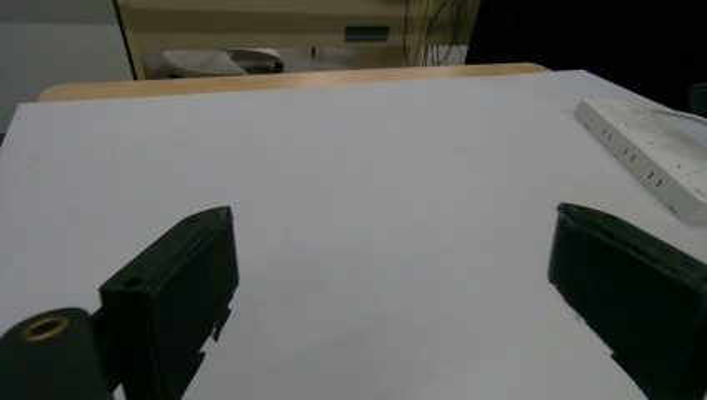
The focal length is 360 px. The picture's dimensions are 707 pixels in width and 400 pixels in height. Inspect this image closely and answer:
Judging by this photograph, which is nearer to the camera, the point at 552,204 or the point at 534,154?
the point at 552,204

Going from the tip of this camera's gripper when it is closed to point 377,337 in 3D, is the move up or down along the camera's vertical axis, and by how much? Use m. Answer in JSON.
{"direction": "down", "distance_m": 0.066}

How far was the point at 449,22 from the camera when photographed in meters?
1.63

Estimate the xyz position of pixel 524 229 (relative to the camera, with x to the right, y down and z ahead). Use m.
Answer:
(0.132, 0.022, 0.279)

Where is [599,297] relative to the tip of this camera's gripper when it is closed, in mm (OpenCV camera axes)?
(45, 14, -34)

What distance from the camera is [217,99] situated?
0.38 m

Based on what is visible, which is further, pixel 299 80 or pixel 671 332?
pixel 299 80

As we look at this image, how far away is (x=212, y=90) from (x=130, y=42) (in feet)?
3.25

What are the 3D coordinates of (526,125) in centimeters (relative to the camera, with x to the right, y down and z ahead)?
(20.6, -8.9, 43.1)

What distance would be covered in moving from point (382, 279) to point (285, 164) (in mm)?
137

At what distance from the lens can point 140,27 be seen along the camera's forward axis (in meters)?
1.16

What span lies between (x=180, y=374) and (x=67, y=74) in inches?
55.98

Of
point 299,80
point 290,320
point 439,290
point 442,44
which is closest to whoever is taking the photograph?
point 290,320

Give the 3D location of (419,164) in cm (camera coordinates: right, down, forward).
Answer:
(6.0, -3.3, 33.3)

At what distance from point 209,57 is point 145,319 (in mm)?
1932

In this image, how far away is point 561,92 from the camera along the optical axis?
1.767 ft

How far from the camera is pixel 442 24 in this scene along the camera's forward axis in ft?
5.34

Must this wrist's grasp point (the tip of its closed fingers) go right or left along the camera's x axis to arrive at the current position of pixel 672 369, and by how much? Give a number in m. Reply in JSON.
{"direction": "right", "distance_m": 0.047}

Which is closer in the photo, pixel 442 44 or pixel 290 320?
pixel 290 320

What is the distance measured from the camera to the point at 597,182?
0.35 metres

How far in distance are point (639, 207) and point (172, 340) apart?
0.39 m

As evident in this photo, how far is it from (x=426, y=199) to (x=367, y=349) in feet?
0.46

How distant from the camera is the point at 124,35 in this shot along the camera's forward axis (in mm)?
1146

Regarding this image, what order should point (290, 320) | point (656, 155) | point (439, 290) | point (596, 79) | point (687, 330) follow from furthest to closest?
point (596, 79)
point (656, 155)
point (439, 290)
point (290, 320)
point (687, 330)

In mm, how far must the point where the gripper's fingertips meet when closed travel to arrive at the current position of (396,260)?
129

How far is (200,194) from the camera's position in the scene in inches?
10.41

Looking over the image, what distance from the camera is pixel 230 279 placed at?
0.09 meters
